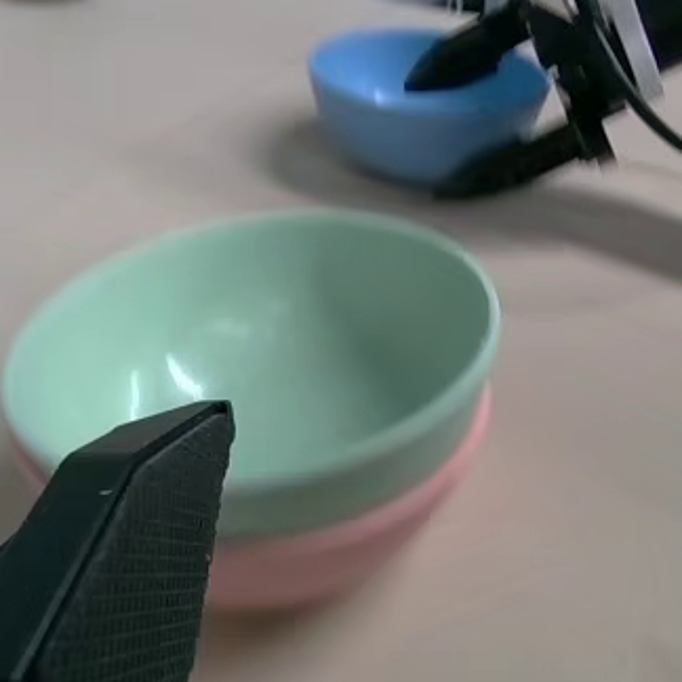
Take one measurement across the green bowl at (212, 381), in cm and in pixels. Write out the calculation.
Physical size ≈ 12.1 cm
Opposite edges: (2, 405), (495, 350)
Size in pixels = √((495 − 2)² + (405 − 350)²) = 496 px
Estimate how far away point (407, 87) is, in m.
0.465
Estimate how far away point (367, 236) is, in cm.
26.9
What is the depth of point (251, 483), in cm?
17.5
